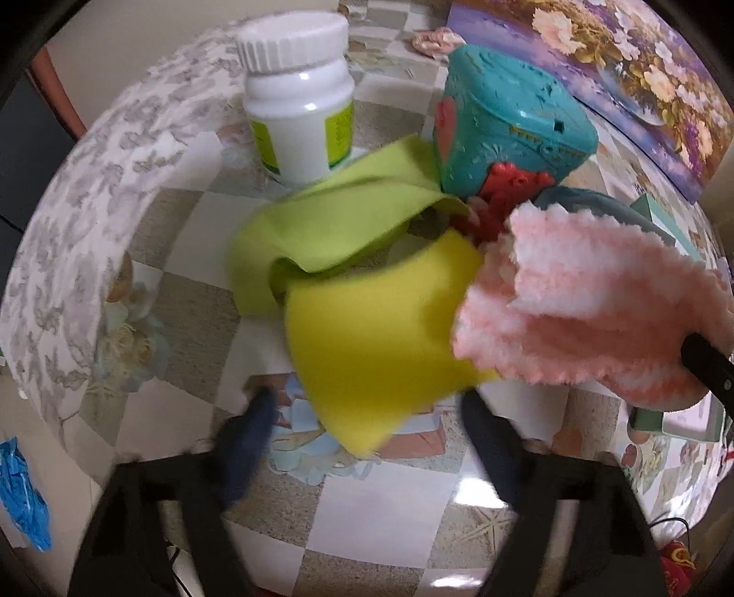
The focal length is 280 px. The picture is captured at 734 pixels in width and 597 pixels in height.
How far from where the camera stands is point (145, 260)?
0.472 ft

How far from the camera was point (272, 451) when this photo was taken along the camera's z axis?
12.5cm

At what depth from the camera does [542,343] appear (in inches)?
3.33

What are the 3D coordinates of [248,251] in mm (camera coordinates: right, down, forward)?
(-57, -31, 127)

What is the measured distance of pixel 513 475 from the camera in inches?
2.48

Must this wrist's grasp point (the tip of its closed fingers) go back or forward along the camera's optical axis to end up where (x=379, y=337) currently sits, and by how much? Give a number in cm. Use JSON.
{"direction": "back", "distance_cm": 2.8}

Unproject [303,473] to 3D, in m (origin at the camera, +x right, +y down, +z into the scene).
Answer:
(-0.031, 0.079, 0.123)

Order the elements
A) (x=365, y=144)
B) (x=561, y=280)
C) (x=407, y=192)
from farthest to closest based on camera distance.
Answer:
(x=365, y=144) → (x=407, y=192) → (x=561, y=280)

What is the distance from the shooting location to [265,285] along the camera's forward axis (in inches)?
4.77

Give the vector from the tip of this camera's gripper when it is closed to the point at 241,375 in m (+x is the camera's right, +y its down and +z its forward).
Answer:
(-0.063, -0.004, 0.002)

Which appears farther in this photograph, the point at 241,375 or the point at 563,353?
the point at 241,375

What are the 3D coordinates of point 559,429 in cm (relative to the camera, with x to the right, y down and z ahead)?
(12.0, 7.0, 13.3)

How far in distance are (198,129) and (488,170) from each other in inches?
9.18

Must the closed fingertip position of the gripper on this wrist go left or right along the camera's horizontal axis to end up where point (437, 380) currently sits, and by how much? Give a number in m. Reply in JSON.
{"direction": "right", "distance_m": 0.027}

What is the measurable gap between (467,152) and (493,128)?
0.080 ft

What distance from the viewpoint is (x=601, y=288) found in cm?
6.6

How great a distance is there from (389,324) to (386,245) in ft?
0.21

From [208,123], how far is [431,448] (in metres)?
0.30

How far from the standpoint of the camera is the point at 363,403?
99 mm

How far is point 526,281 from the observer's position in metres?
0.08

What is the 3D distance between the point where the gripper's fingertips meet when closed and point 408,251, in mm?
78

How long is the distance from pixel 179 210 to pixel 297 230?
3.98 inches

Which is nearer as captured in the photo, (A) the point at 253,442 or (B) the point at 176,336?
(A) the point at 253,442

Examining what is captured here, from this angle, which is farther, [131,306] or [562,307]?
[131,306]

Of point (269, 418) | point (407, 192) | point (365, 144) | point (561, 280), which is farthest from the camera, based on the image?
point (365, 144)

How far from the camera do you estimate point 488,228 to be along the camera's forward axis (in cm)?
13.8

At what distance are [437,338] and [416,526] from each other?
106 millimetres
